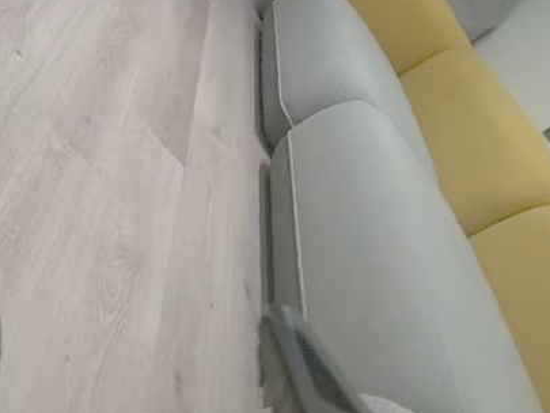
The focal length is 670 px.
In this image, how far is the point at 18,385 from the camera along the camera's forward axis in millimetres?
700

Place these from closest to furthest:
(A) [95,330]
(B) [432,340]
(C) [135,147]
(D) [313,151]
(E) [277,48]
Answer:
(A) [95,330] → (B) [432,340] → (C) [135,147] → (D) [313,151] → (E) [277,48]

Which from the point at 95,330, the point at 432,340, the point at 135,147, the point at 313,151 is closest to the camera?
the point at 95,330

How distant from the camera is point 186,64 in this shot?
6.026 ft

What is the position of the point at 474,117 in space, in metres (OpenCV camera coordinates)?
(0.691, -0.315, 2.559)

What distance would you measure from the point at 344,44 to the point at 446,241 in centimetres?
95.3

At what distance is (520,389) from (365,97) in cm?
92.8

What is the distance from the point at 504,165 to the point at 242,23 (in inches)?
44.77

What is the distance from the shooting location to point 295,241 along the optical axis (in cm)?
149.7

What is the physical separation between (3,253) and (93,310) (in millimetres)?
163

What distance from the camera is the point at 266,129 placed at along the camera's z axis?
2.09 metres

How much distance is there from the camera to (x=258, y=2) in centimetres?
327.5

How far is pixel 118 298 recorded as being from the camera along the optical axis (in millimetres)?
970

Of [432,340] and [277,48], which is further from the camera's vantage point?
[277,48]

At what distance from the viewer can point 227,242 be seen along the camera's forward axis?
4.762 ft

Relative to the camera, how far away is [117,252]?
1.04 metres

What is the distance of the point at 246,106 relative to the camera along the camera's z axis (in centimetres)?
213.3

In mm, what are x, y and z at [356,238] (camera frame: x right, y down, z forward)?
(155, 64, 1382)

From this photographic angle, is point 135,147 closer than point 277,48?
Yes

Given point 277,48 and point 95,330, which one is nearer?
point 95,330

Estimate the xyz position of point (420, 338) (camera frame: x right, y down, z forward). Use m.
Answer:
(0.225, 0.211, 1.107)

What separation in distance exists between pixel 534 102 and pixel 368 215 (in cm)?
188.0

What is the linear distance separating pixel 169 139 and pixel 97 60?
0.23m
